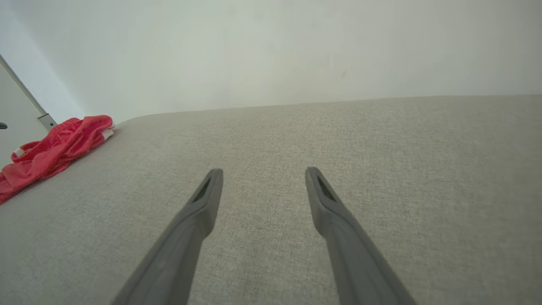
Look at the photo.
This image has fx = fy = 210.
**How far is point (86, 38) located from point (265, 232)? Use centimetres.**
About 93.6 centimetres

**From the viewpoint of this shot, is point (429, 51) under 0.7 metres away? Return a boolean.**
True

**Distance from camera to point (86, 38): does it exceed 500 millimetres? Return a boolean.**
True

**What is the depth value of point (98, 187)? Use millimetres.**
About 250 millimetres

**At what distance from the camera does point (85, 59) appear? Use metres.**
About 0.721 metres

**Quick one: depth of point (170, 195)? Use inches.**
About 8.0 inches

